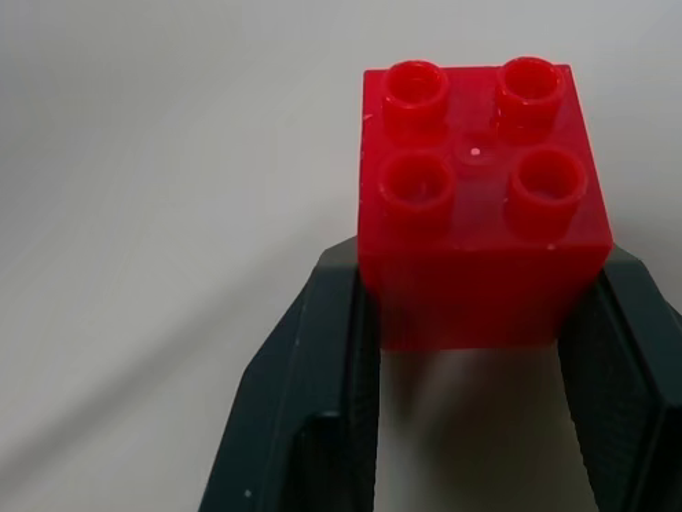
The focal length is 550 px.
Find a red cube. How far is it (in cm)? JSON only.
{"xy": [483, 229], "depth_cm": 6.8}
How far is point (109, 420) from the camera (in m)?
0.090
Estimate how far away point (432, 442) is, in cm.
8.6
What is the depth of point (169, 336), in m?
0.098
